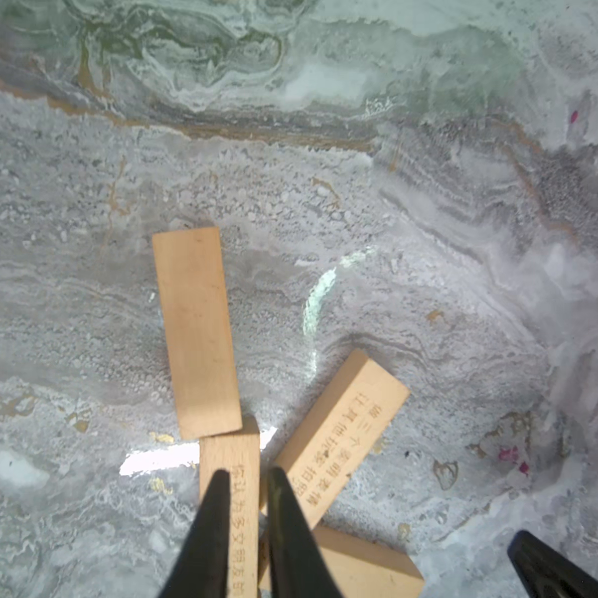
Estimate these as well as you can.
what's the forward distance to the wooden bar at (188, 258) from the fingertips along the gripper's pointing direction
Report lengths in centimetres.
roughly 5.3 cm
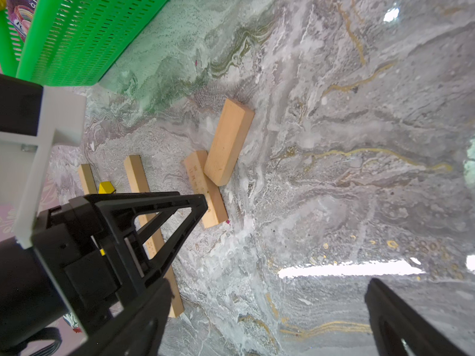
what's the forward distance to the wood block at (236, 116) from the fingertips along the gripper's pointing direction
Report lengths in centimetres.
roughly 11.4 cm
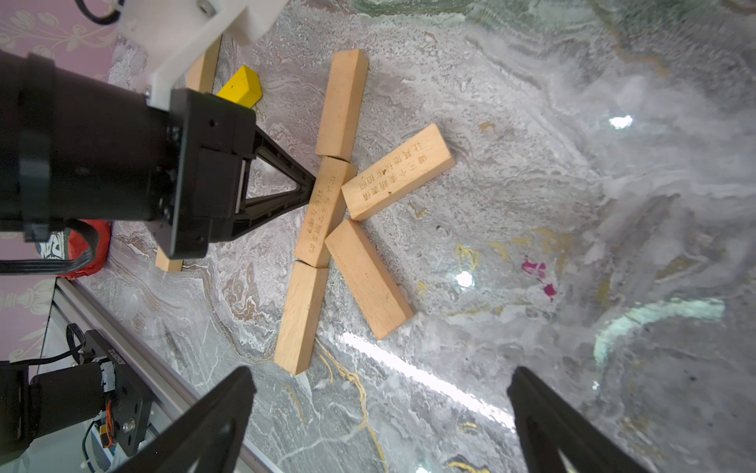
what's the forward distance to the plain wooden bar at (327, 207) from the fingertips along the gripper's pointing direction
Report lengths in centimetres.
roughly 11.8 cm
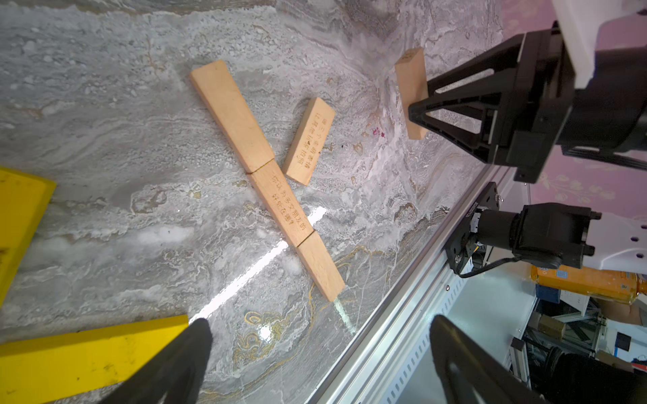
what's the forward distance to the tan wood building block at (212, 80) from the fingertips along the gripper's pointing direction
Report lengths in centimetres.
roughly 11.4 cm
